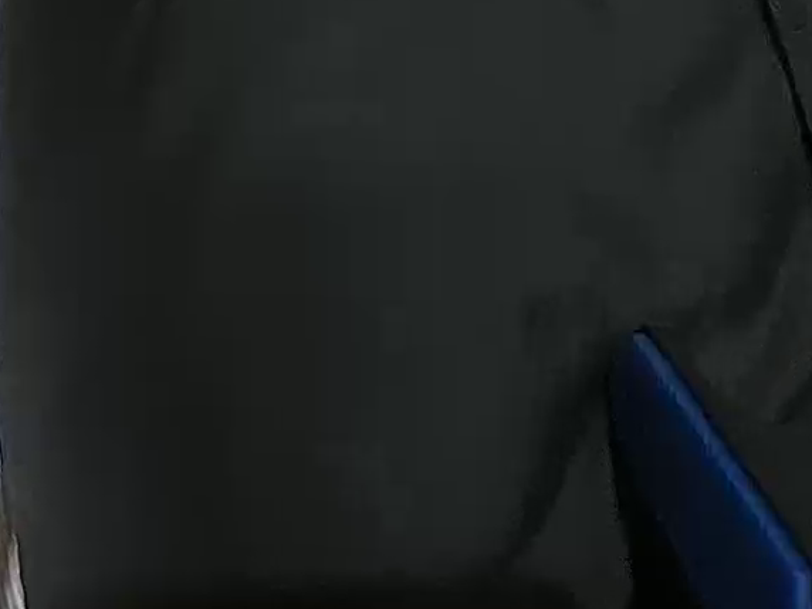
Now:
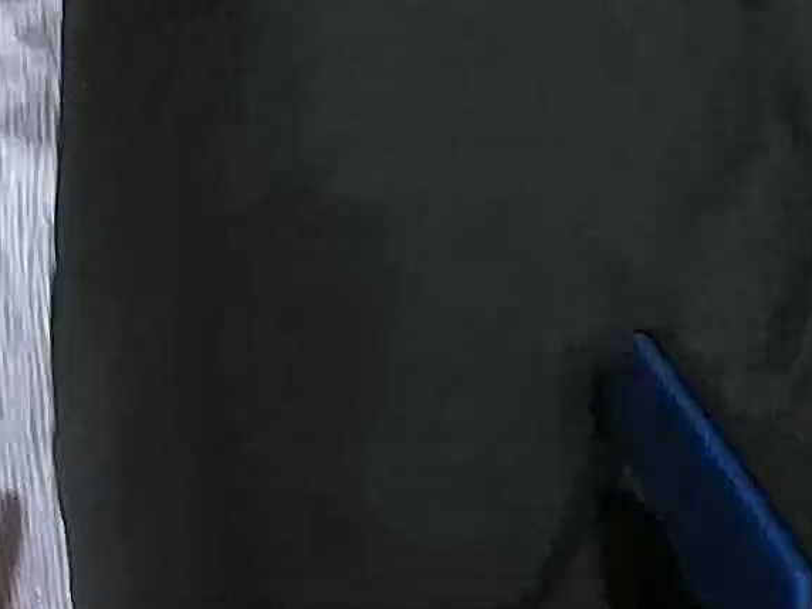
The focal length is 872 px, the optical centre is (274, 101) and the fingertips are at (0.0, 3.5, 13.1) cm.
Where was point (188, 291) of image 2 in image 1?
[120, 252]
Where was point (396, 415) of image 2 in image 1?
[350, 376]
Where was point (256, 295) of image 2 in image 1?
[191, 253]
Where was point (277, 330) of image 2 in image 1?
[216, 288]
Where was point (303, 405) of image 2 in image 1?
[248, 368]
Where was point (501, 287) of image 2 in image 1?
[458, 235]
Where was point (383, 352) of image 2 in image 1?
[333, 309]
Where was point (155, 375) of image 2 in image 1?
[91, 343]
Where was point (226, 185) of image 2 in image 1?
[169, 135]
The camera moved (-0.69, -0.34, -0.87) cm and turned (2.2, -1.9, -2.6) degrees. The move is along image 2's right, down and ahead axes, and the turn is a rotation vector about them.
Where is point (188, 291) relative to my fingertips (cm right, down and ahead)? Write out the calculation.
Match in image 1: (120, 252)
Lens distortion: small
Corrected for the turn = (120, 252) rotated by (-2.2, 1.9, 2.6) degrees = (141, 279)
Disparity in x = 141 - 188 = -47 px
Pixels from centre = 141 - 274 = -133 px
Depth = (focal length · move right - pixels from centre · move ahead) / disparity = (872 · (-0.69) - (-133) · (-0.87)) / (-47) = (-601.68 - 115.71) / (-47) = -717.39 / (-47) = 15.3 cm
Right of the camera = (x - centre x) · depth / focal length = (188 - 274) · 15.3 / 872 = -1.5 cm
Down from the camera = (y - centre y) · depth / focal length = (291 - 101) · 15.3 / 872 = 3.3 cm
Offset = (right, down, depth) - fingertips = (-1.5, 3.3, 15.3) - (0.0, 3.5, 13.1) = (-1.5, -0.2, 2.2) cm
Between the fingers? no
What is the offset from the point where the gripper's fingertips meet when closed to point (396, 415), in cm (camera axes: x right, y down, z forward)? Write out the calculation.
Match in image 1: (350, 376)
Lens distortion: too large to triangulate
Depth by eye ≈ 14.3 cm
Right of the camera ≈ 2.1 cm
Down from the camera ≈ 5.4 cm
Offset = (right, down, depth) - fingertips = (2.1, 5.4, 14.3) - (0.0, 3.5, 13.1) = (2.1, 1.9, 1.2) cm
Between the fingers? no
